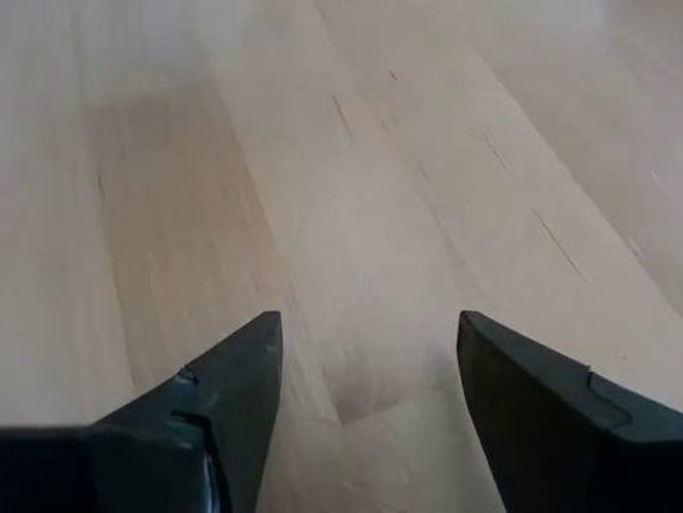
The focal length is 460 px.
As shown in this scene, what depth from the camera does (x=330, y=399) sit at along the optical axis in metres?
0.111

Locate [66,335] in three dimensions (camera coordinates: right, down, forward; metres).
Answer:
(-0.073, 0.021, 0.121)

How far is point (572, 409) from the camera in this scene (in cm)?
6.6

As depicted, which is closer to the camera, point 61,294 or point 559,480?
point 559,480

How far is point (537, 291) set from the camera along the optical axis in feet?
0.404

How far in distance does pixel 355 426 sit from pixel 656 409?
0.207 feet

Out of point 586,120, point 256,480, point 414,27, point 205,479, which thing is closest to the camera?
point 205,479

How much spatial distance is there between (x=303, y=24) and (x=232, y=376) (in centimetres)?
15.0

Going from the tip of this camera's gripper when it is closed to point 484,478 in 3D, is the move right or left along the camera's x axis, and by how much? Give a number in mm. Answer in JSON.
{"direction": "right", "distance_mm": 22}

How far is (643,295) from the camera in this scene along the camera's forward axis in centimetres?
12.2

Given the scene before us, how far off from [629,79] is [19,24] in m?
0.232

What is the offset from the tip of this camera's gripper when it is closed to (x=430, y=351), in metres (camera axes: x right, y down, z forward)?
(0.013, 0.005, 0.007)

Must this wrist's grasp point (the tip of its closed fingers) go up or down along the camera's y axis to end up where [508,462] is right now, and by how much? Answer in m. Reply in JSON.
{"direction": "down", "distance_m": 0.021}

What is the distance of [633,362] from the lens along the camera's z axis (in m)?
0.113

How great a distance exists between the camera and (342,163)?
0.475 feet

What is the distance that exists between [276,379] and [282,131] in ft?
0.284

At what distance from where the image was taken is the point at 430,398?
111mm

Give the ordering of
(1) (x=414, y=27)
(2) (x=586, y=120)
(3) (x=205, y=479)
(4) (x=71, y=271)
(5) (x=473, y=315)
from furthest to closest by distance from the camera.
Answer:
(1) (x=414, y=27) > (2) (x=586, y=120) > (4) (x=71, y=271) > (5) (x=473, y=315) > (3) (x=205, y=479)

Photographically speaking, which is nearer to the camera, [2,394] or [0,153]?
[2,394]

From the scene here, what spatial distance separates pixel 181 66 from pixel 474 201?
116mm

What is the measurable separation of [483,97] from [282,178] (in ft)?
0.241

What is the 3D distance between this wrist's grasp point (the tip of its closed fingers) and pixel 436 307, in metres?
0.021

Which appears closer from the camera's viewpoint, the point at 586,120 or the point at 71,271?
the point at 71,271

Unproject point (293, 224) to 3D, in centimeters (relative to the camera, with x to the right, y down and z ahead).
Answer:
(-1.4, -0.9, 13.5)

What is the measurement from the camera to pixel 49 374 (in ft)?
0.379

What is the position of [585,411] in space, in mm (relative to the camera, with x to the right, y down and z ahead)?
(34, 21, 64)

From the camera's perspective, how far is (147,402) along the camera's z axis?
0.065 metres
